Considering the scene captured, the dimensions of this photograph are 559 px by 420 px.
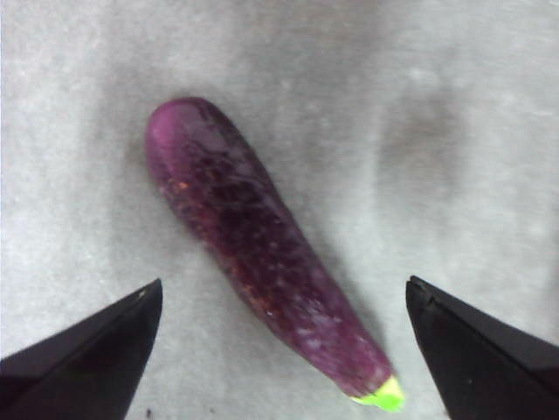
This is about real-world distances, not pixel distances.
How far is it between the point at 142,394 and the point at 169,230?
0.256 ft

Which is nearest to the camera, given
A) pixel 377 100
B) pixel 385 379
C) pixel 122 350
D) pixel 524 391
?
pixel 524 391

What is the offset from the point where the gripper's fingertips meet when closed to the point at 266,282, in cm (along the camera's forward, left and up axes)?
(2.9, 0.8, -0.2)

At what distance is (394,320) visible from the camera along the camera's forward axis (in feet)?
0.667

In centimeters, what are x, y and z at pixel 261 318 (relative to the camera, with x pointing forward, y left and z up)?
(17.2, 1.1, -4.7)

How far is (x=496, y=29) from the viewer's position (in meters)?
0.207

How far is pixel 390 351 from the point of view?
20.4 cm

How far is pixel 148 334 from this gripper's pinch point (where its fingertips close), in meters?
0.044

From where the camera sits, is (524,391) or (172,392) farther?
(172,392)

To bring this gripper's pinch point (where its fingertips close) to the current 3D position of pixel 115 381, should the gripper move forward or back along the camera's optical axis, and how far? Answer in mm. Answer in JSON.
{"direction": "back", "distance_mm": 33}

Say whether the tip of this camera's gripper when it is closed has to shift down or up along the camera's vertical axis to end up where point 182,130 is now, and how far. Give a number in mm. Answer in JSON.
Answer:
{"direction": "up", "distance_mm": 59}

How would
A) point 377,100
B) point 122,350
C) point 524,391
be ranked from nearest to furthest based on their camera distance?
point 524,391 < point 122,350 < point 377,100

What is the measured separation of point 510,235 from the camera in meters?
0.210

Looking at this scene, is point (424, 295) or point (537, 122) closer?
point (424, 295)

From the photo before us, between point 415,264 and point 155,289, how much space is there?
0.134 meters

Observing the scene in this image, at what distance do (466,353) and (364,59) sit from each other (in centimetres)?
15.0

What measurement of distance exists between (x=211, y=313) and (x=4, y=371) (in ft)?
0.389

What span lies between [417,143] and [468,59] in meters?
0.051

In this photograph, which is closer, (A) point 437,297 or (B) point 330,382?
(A) point 437,297

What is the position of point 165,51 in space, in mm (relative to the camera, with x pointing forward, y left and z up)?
(186, 56, 75)

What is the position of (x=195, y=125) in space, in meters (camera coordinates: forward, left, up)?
(0.157, 0.036, 0.034)

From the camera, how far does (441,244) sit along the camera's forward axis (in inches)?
8.09

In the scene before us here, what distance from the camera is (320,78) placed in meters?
0.196

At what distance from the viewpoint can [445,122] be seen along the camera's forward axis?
0.670 ft

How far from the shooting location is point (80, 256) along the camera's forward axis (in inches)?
7.22

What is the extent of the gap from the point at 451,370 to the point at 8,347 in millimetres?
187

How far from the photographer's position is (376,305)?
0.663 ft
